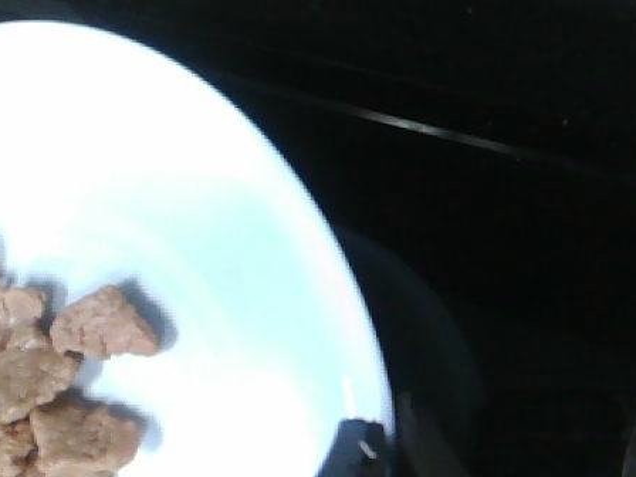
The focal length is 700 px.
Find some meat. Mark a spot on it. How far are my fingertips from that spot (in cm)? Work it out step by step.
Where the fingertips would meet: pixel (393, 470), depth: about 11.7 cm
Meat: pixel (101, 327), depth: about 14.6 cm
Forward = object depth - fingertip depth = 14.6 - 11.7 = 2.9 cm
Right of the fingertips: about -6.0 cm
Down from the fingertips: about -2.2 cm
Total distance = sqrt(forward^2 + right^2 + down^2) = sqrt(2.9^2 + (-6.0)^2 + (-2.2)^2) = 7.0 cm
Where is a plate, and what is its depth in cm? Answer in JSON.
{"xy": [104, 168], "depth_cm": 14.3}
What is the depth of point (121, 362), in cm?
14.9
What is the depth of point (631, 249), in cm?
17.1
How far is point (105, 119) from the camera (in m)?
0.134
